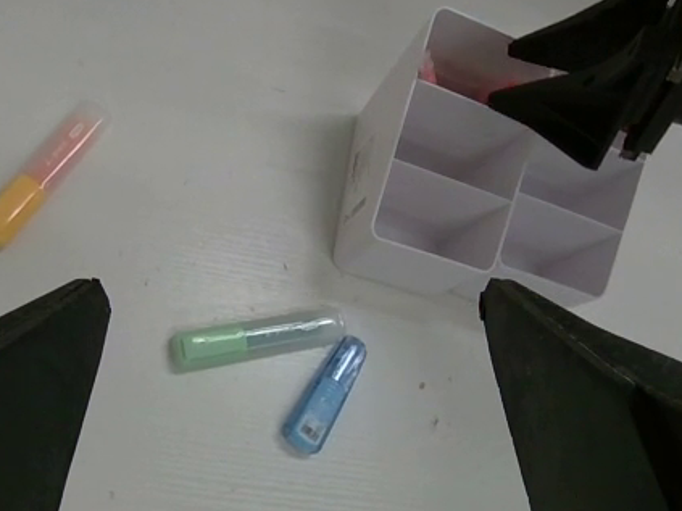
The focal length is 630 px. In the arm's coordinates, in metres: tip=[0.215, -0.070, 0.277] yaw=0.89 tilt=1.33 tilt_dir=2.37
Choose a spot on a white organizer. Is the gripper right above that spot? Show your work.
White organizer: pixel (460, 199)
Going straight down, the gripper lands at: (160, 423)
Offset right in the picture ≈ 0.181 m
Offset up in the picture ≈ 0.145 m
Picture right, in the arm's axes = (cos(yaw), sin(yaw)) = (cos(0.89), sin(0.89)) = (0.629, 0.777)
Picture up, in the arm's axes = (-sin(yaw), cos(yaw)) = (-0.777, 0.629)
Move = offset right * picture right + offset up * picture up = 0.181 * (0.629, 0.777) + 0.145 * (-0.777, 0.629) = (0.001, 0.232) m
Target = tip + move = (0.215, -0.070) + (0.001, 0.232) = (0.216, 0.162) m
Distance to move = sqrt(0.001^2 + 0.232^2) = 0.232 m
Lined up (within 0.02 m)? 0.232 >= 0.02, so no
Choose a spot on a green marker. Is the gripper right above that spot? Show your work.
Green marker: pixel (223, 344)
Going straight down, the gripper lands at: (160, 423)
Offset right in the picture ≈ 0.033 m
Offset up in the picture ≈ 0.048 m
Picture right, in the arm's axes = (cos(yaw), sin(yaw)) = (cos(0.89), sin(0.89)) = (0.629, 0.777)
Picture up, in the arm's axes = (-sin(yaw), cos(yaw)) = (-0.777, 0.629)
Move = offset right * picture right + offset up * picture up = 0.033 * (0.629, 0.777) + 0.048 * (-0.777, 0.629) = (-0.017, 0.056) m
Target = tip + move = (0.215, -0.070) + (-0.017, 0.056) = (0.198, -0.014) m
Distance to move = sqrt((-0.017)^2 + 0.056^2) = 0.059 m
Lined up (within 0.02 m)? 0.059 >= 0.02, so no
